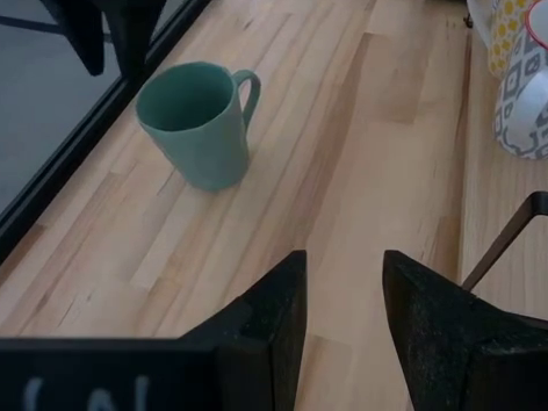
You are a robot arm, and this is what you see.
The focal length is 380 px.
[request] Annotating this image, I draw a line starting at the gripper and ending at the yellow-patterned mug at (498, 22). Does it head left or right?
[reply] right
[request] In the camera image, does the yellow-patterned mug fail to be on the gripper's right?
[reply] no
